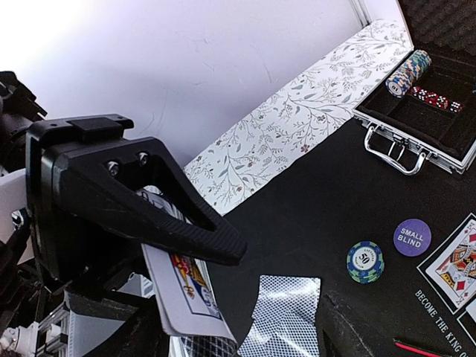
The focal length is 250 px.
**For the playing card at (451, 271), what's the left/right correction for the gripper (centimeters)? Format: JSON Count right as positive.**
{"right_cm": 22.0}

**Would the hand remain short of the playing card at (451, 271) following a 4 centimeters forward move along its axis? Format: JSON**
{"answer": true}

